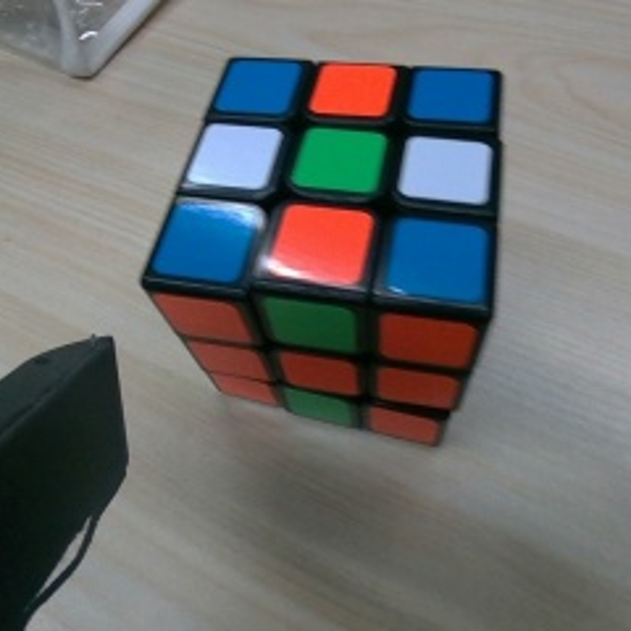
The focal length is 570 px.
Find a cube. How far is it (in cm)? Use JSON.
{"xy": [332, 237], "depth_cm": 9.2}
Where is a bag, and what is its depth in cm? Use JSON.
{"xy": [74, 27], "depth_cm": 21.7}
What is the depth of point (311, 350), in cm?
10.2
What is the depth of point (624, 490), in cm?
12.4
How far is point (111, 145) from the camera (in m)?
0.188
